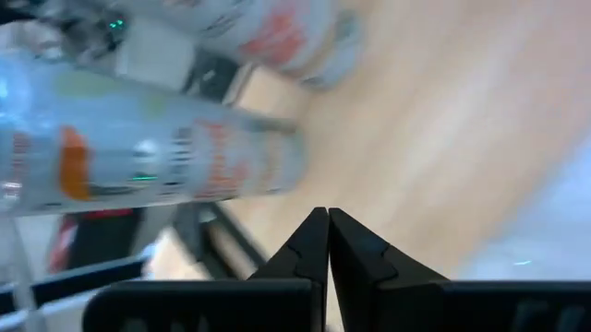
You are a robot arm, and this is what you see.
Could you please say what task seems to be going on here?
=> Unclear, possibly handling items on a tabletop
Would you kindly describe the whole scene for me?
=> This is a blurry, tilted view of a light wood-coloured surface, with black gripper fingers at the bottom. On the left are two pale blue cylindrical containers with orange and red markings, and a whitish object is partly visible at the lower right. Some dark, frame-like shapes appear in the background at the lower left.
What's the spatial distance between the spot at pixel (204, 36) and the can at (139, 157) (meters)?
=> About 0.054 m
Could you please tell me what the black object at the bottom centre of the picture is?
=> The robot's gripper
